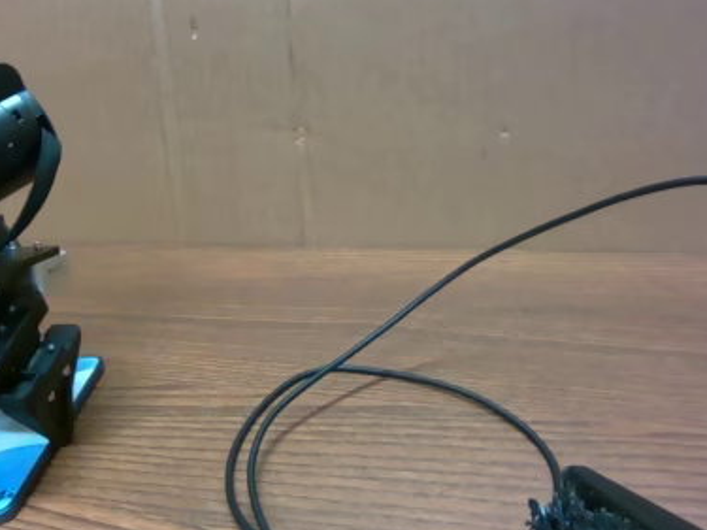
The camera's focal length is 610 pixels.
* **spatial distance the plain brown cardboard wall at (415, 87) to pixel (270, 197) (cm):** 18.1
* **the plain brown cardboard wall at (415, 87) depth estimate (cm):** 57.9
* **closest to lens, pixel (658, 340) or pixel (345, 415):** pixel (345, 415)
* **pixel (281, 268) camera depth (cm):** 60.6
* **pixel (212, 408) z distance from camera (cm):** 40.7
